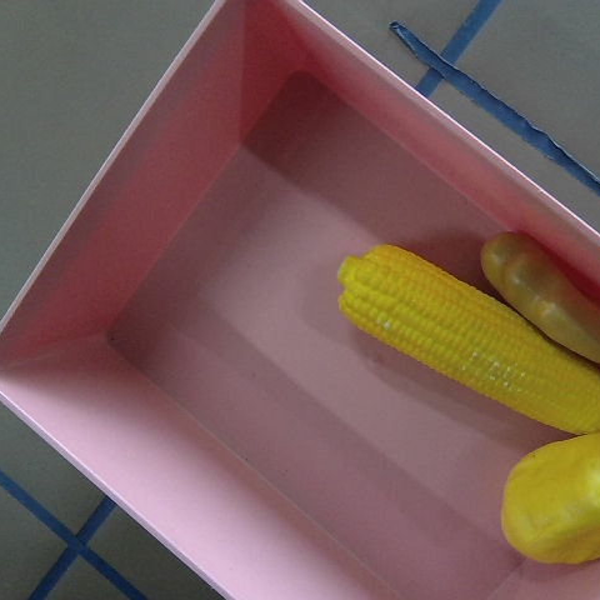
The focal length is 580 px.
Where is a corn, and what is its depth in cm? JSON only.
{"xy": [399, 299], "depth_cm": 30.5}
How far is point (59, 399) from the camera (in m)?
0.32
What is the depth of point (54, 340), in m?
0.34
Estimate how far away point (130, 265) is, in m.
0.36
